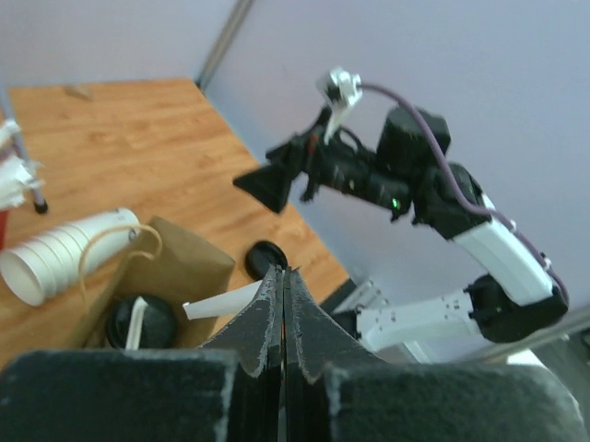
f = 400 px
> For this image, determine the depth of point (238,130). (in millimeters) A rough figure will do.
In camera coordinates, point (238,130) has a depth of 1145 mm.
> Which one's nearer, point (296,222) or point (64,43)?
Between point (296,222) and point (64,43), the one that comes first in depth is point (64,43).
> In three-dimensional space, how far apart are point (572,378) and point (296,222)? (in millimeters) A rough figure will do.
The straight-line distance between point (572,378) and point (296,222) is 3196 mm.
